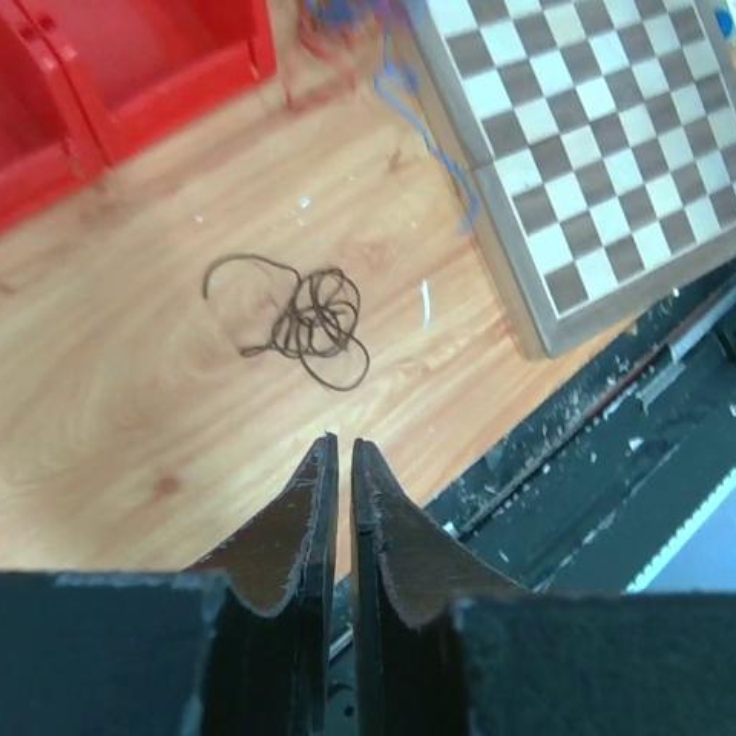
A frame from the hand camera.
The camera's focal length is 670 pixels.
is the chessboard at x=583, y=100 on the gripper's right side yep
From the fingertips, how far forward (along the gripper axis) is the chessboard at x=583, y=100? approximately 15.3 inches
